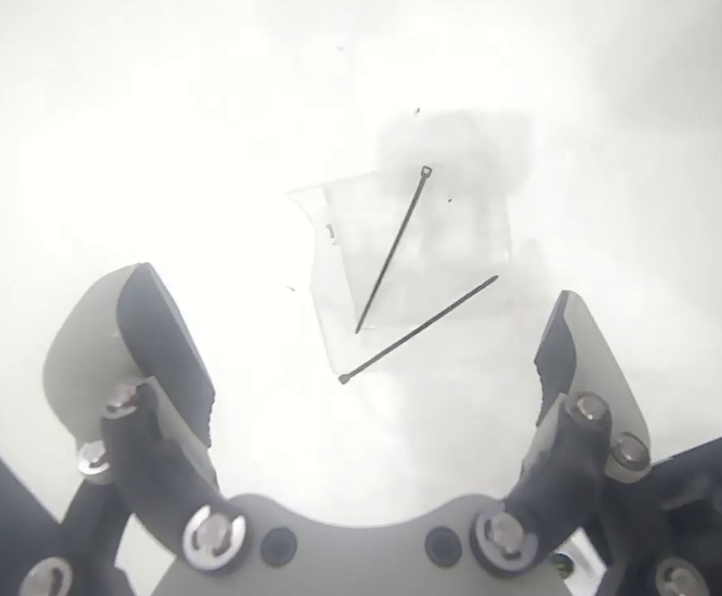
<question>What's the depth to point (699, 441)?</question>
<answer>0.197 m</answer>
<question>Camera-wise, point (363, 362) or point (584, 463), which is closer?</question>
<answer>point (584, 463)</answer>
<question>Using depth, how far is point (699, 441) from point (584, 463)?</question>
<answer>0.192 m</answer>
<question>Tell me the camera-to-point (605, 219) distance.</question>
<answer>0.173 m</answer>
